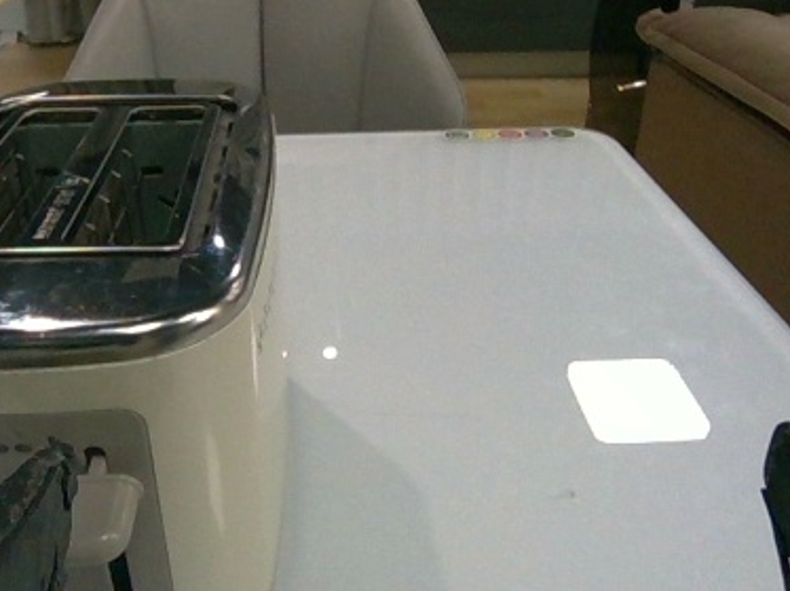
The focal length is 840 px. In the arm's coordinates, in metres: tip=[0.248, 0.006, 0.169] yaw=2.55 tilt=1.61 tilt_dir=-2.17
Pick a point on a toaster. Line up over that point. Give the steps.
Toaster: pixel (64, 275)
Spot straight below the gripper: below the picture
Error right in the picture ≈ -0.091 m
Error up in the picture ≈ 0.163 m
Picture right, in the arm's axes = (cos(yaw), sin(yaw)) = (cos(2.55), sin(2.55)) = (-0.830, 0.558)
Picture up, in the arm's axes = (-sin(yaw), cos(yaw)) = (-0.558, -0.830)
Move = error right × picture right + error up × picture up = -0.091 × (-0.830, 0.558) + 0.163 × (-0.558, -0.830) = (-0.015, -0.186) m
Goal = tip + move = (0.248, 0.006) + (-0.015, -0.186) = (0.233, -0.180) m
Length of the move = √((-0.015)² + (-0.186)²) = 0.187 m
Lined up to begin with (within 0.02 m)? 0.187 ≥ 0.02, so no
